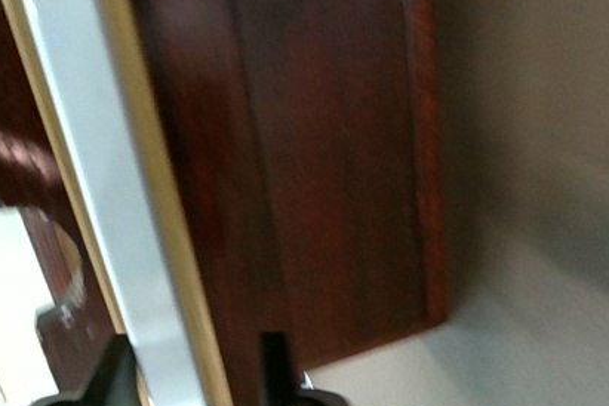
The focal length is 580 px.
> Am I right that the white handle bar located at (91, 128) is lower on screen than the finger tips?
No.
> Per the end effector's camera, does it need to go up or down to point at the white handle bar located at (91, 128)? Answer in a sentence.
It's up.
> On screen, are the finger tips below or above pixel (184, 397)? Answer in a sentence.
The finger tips appear above pixel (184, 397) in the image.
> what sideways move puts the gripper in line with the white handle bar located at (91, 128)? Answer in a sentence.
I'd say 1.4 centimetres to the left.
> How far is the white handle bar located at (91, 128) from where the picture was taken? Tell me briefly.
Around 10.4 centimetres.
